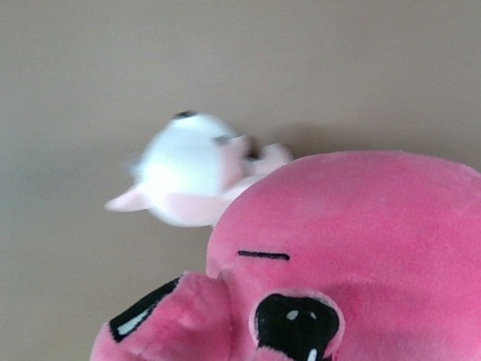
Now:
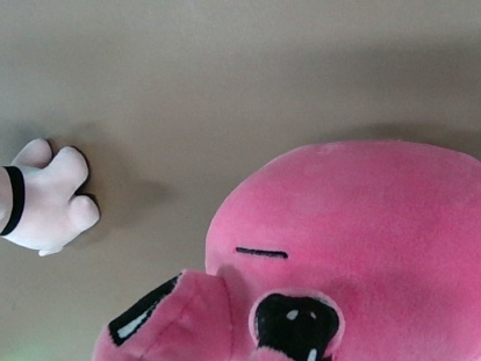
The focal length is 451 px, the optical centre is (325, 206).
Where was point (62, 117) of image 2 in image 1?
[269, 118]
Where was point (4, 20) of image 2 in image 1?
[228, 31]
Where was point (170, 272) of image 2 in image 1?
hidden
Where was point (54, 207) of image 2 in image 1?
hidden
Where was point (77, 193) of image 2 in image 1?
hidden
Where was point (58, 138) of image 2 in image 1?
[258, 137]
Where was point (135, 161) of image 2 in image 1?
hidden
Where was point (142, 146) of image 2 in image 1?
[357, 145]
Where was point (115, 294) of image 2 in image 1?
hidden
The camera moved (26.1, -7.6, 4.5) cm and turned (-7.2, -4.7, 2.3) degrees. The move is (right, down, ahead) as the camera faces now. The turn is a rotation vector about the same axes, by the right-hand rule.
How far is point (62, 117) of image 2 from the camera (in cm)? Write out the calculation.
In image 1: (269, 118)
Lens distortion: small
With the camera's turn undone = (269, 118) rotated by (7.2, 4.7, -2.3) degrees = (300, 60)
Shift in x = 300 - 62 = 238 px
Pixels from centre = 300 - 325 = -25 px
Depth = (focal length × move right - pixels from centre × move ahead) / shift = (451 × 26.1 - (-25) × 4.5) / 238 = (11771.1 - (-112.5)) / 238 = 11883.6 / 238 = 49.9 cm
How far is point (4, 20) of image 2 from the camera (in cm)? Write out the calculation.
In image 1: (228, 31)
Lens distortion: too large to triangulate
Estimated depth ≈ 47.8 cm
